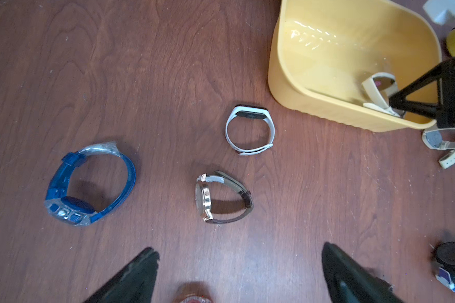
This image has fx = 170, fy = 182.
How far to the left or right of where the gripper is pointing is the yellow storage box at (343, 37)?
right: 6.6 in
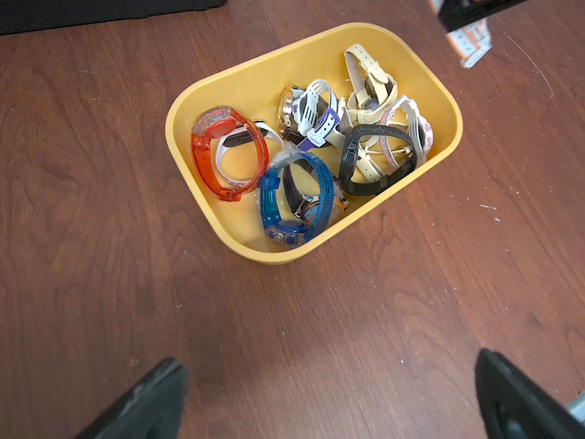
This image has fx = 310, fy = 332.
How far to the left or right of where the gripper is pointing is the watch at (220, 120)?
left: 3.9 in
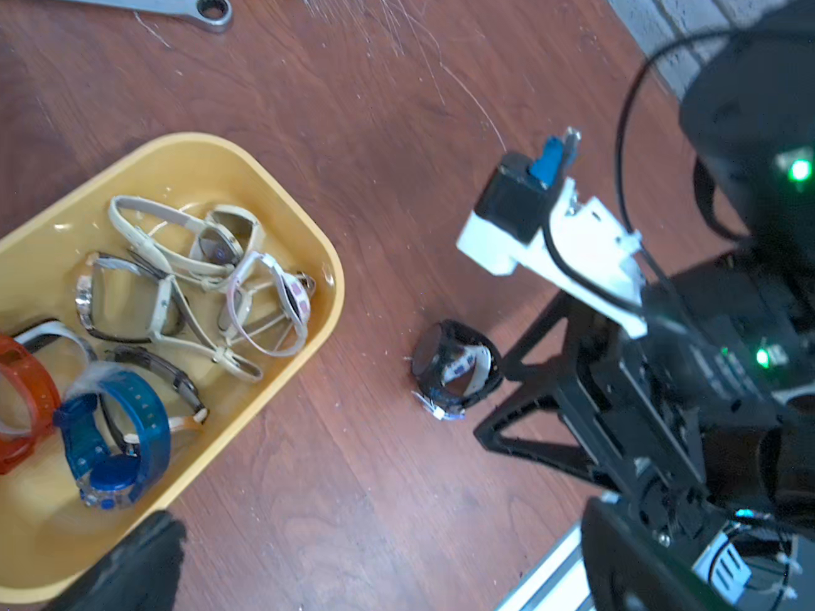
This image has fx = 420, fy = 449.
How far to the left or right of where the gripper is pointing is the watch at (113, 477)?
left: 6.5 in
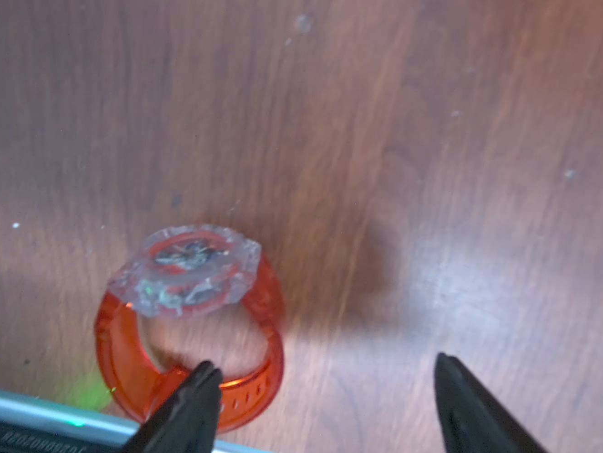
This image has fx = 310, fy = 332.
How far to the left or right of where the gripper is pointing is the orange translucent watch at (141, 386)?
left: 2.9 in
